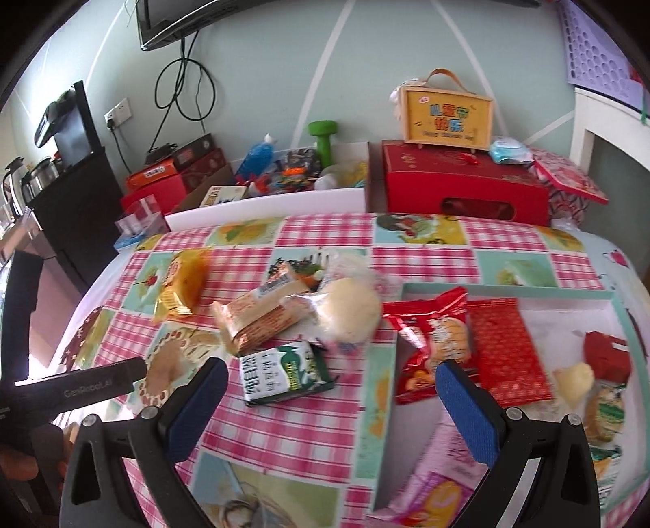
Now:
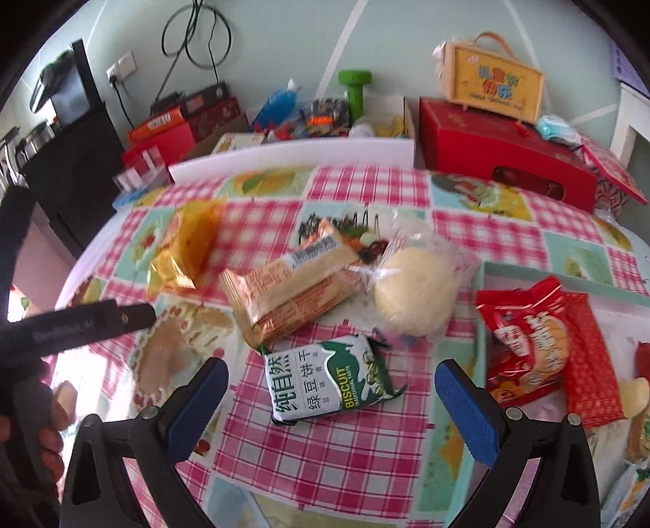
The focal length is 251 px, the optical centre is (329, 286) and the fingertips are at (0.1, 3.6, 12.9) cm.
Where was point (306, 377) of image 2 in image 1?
[266, 370]
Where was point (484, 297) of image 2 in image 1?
[390, 308]
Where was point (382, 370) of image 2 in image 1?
[320, 366]
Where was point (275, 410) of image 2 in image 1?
[245, 393]
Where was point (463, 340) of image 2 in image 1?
[390, 345]
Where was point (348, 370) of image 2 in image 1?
[294, 364]
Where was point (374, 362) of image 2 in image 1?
[313, 359]
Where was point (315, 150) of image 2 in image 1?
[284, 203]
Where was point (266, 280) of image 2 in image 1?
[240, 306]
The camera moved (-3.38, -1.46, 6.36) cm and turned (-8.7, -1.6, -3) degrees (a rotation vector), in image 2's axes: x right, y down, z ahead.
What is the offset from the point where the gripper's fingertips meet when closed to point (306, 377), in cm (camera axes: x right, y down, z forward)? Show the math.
In image 1: (266, 370)
Lens distortion: small
Without the rotation = (266, 370) rotated by (8.7, 1.6, 3) degrees = (272, 326)
Parallax in y = 326 - 377 = -51 px
Pixels from centre = 326 - 286 = 40 px
Depth = (focal length * move down - pixels from centre * move ahead) / parallax = (251 * (-1.46) - 40 * 6.36) / (-51) = (-366.46 - 254.4) / (-51) = -620.86 / (-51) = 12.2 cm
Right of the camera: about -1.1 cm
Down from the camera: about 4.7 cm
Offset = (right, down, depth) - fingertips = (-1.1, 4.7, 12.2) - (0.1, 3.6, 12.9) = (-1.2, 1.1, -0.7) cm
Is that point where the fingertips would close? yes
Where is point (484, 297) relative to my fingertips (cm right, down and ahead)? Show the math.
In image 1: (390, 308)
Lens distortion: too large to triangulate
Depth by eye: about 11.6 cm
Right of the camera: about 8.3 cm
Down from the camera: about 0.6 cm
Offset = (right, down, depth) - fingertips = (8.3, 0.6, 11.6) - (0.1, 3.6, 12.9) = (8.2, -3.0, -1.3) cm
Is that point where the fingertips would close? no
